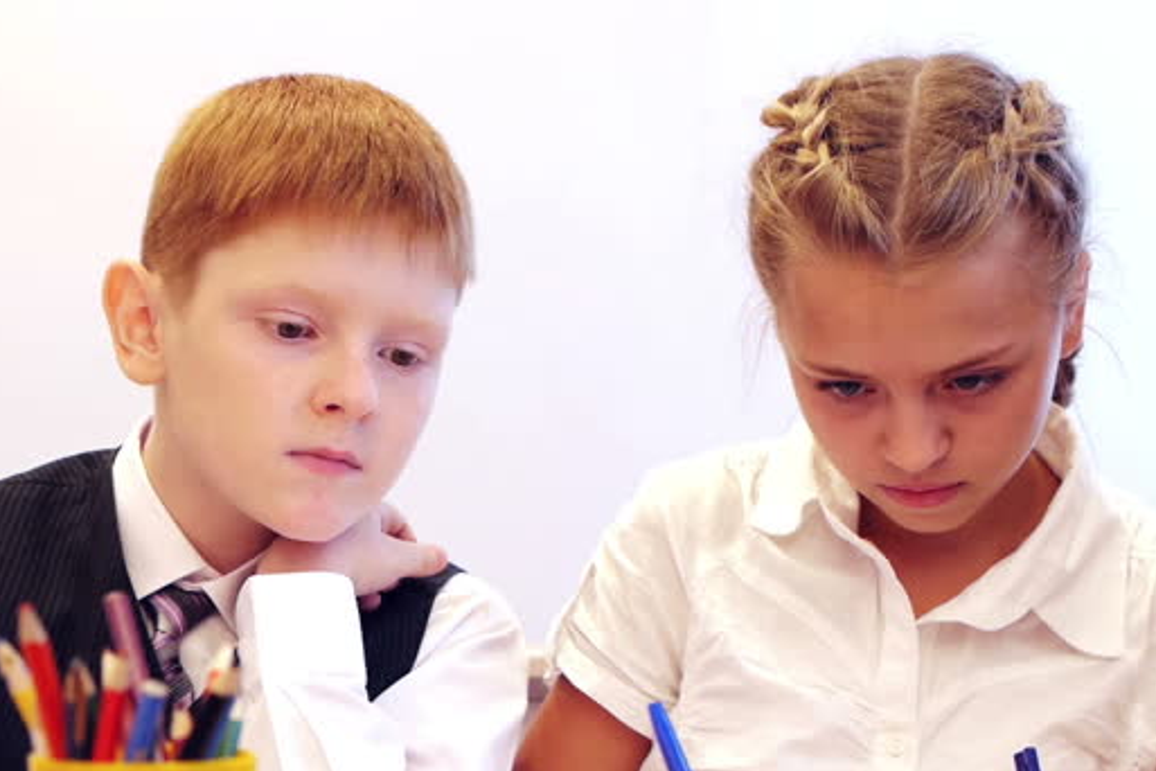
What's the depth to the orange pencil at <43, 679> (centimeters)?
105.7 centimeters.
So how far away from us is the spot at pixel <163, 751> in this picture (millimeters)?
1073 millimeters.
